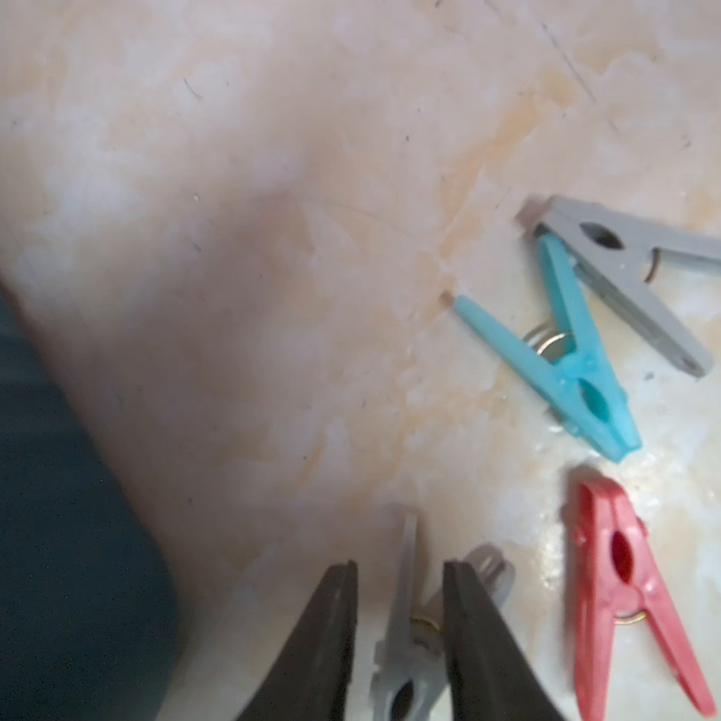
Input: Along the approach vector, what's the offset from the TCP to the grey clothespin @ (616,244)?
Output: About 5.0 cm
Input: Figure out whether the grey clothespin @ (616,244) lies left or right of the hand.
Output: Right
